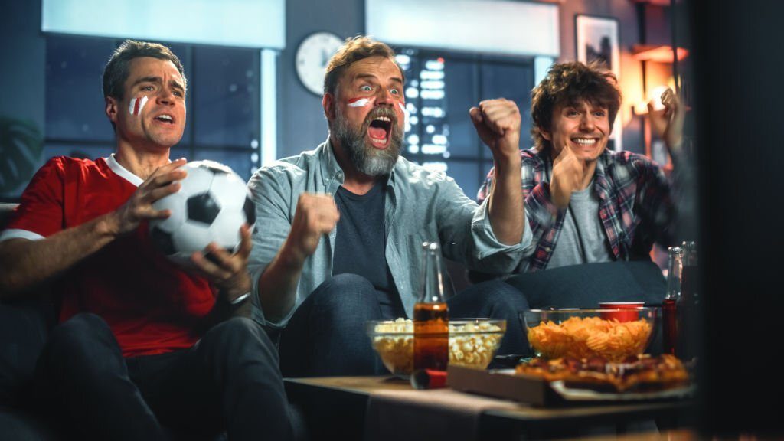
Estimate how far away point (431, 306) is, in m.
1.070
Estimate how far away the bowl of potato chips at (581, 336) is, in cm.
118.0
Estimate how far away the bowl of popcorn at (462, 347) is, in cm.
115.2
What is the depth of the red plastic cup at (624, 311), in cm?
125.6
